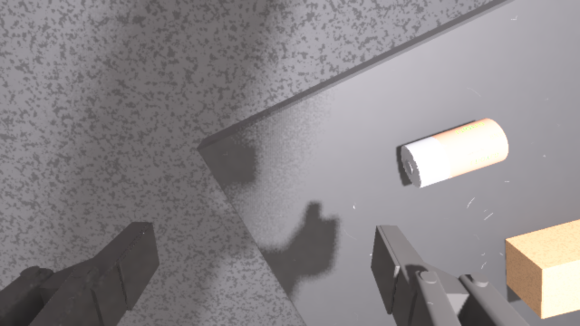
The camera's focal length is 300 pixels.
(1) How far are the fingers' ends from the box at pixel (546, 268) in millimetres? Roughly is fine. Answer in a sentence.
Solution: From the fingertips, the distance to the box comes to 240 mm.
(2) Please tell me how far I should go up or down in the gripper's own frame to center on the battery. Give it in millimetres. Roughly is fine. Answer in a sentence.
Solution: In the eye-in-hand camera, the up/down gap between the gripper's aim and the battery is 10 mm up.
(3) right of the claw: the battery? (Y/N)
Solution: Y
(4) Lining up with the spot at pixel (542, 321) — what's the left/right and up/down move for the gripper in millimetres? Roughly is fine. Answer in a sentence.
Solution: The lateral and vertical move bringing the gripper in line with the spot at pixel (542, 321) is 270 mm to the right and 188 mm down.
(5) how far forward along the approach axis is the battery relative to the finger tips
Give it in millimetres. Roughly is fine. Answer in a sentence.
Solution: The along-axis distance from the fingertips to the battery works out to 89 mm.
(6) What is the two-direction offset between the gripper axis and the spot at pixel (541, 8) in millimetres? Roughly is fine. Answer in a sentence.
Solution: The sideways and vertical offset from the gripper's axis to the spot at pixel (541, 8) is 180 mm to the right and 101 mm up.
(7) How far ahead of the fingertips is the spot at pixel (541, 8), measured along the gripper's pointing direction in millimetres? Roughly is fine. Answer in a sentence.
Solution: In the pointing direction, the distance still to close between the jaws and the spot at pixel (541, 8) is 124 mm.
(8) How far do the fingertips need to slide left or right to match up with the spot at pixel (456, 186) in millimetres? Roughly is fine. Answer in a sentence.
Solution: Taken left-right from the claw, the spot at pixel (456, 186) is located 147 mm to the right.
